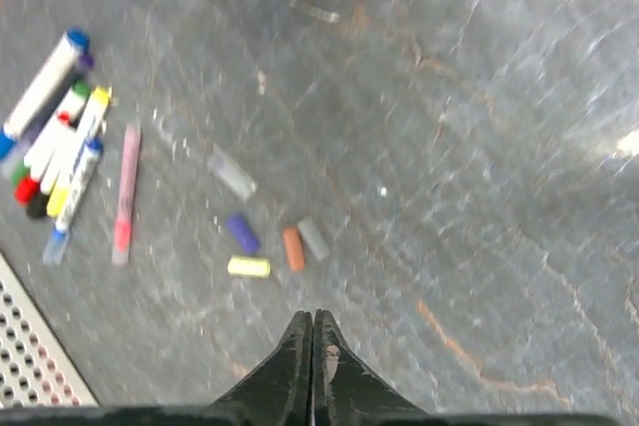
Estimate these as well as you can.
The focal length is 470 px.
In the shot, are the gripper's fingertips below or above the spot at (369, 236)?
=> Below.
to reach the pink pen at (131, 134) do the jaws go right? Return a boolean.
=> False
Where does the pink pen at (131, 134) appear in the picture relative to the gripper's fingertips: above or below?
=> Above.
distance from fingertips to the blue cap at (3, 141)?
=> ~37.7 centimeters.
